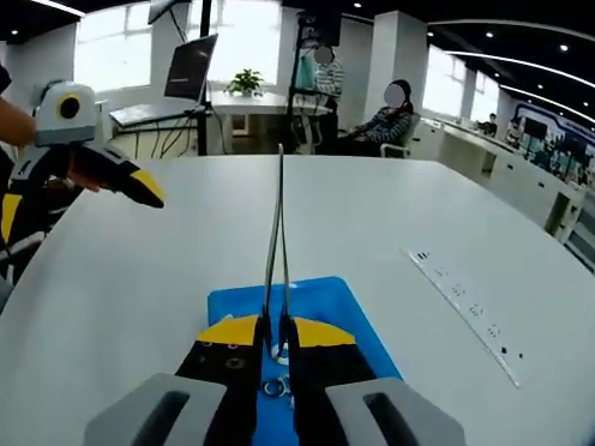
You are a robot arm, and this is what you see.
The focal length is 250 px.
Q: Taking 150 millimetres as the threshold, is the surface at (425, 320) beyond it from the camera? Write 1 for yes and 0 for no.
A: 1
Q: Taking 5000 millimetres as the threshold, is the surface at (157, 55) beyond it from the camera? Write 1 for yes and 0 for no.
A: 0
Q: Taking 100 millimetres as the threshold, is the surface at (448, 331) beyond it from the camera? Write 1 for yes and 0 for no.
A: 1
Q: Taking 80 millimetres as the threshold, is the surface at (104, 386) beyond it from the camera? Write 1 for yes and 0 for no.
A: 1
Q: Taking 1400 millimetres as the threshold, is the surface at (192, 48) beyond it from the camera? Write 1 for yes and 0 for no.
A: 0
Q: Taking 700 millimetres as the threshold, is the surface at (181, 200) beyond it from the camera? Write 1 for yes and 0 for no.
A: 0
